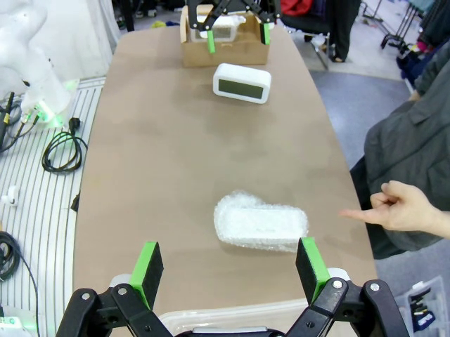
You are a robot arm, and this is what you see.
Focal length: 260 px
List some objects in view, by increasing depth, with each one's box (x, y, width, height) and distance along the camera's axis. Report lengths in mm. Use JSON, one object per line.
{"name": "clear plastic bin", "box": [160, 299, 196, 38], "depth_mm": 378}
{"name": "bubble wrap package", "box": [214, 191, 94, 62], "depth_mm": 394}
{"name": "white digital clock", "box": [213, 63, 58, 41], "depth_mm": 572}
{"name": "brown cardboard box", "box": [180, 5, 89, 62], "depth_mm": 641}
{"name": "black chair", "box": [281, 1, 50, 69], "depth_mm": 1805}

